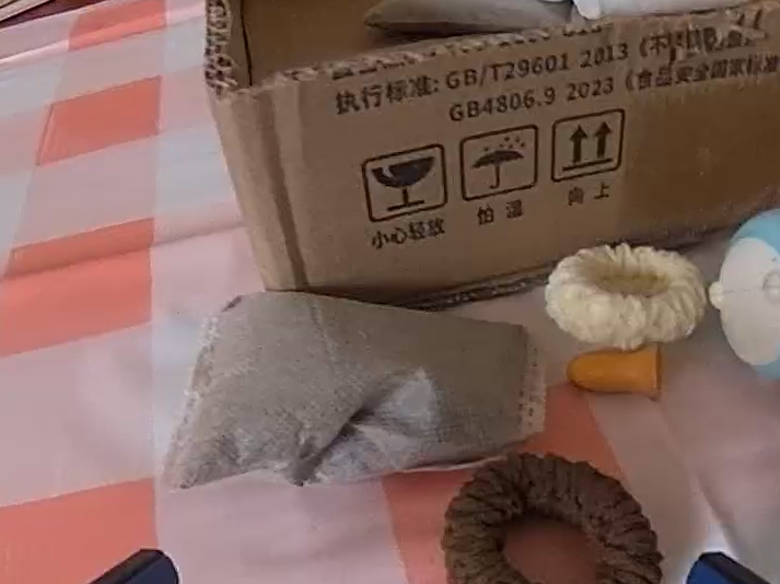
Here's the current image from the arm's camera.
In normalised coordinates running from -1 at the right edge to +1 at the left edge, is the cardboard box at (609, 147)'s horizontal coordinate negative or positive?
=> negative
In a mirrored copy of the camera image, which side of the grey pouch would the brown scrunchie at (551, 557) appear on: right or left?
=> left
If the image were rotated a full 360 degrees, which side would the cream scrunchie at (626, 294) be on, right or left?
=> right
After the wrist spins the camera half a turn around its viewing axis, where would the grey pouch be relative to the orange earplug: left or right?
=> right
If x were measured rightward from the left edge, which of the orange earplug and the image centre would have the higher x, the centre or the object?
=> the object
